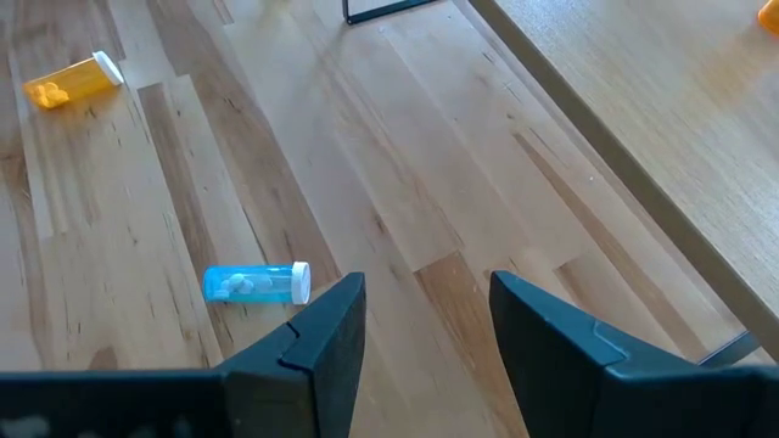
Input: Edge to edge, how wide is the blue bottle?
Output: 23 mm.
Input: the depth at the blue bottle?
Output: 248 mm.
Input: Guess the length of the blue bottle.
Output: 67 mm.
